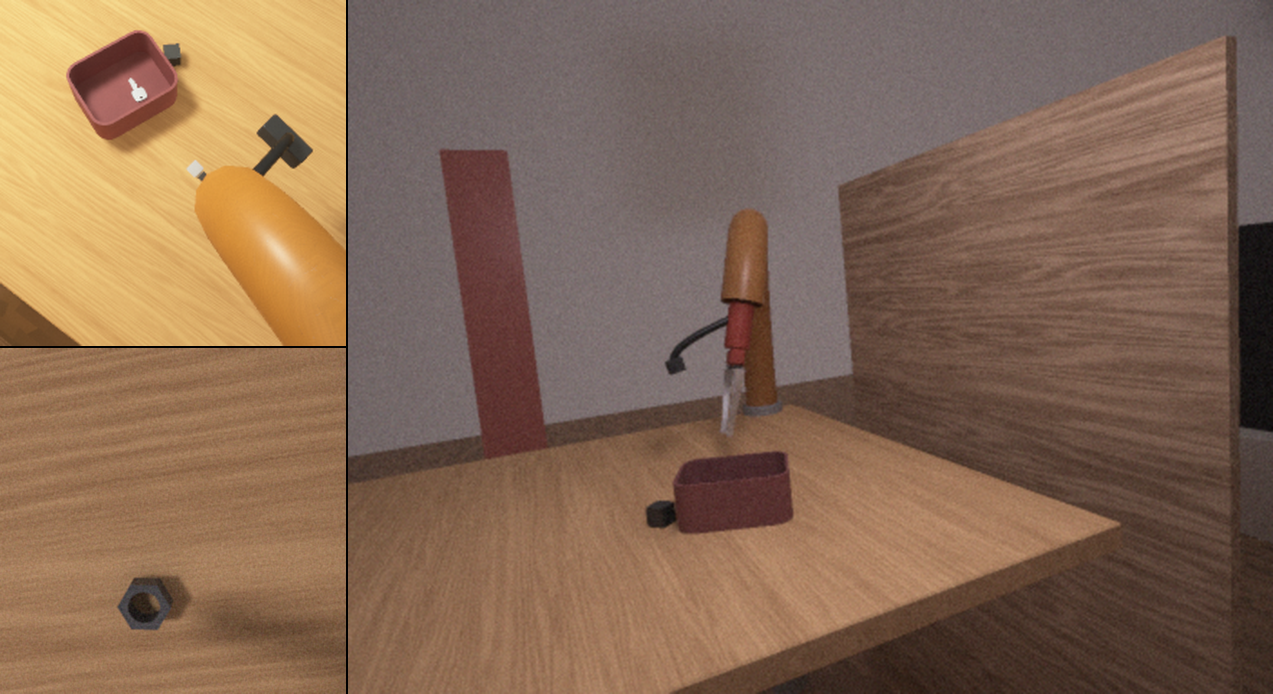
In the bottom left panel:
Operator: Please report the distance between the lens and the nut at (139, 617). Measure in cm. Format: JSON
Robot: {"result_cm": 16}
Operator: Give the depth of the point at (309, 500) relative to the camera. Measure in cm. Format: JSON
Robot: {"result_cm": 15}
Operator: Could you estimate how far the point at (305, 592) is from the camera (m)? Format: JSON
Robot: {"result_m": 0.16}
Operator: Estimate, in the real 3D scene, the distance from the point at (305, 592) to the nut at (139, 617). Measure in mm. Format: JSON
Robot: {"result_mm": 46}
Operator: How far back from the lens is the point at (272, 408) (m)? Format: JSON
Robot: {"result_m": 0.15}
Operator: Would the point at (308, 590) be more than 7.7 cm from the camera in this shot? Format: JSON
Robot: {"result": true}
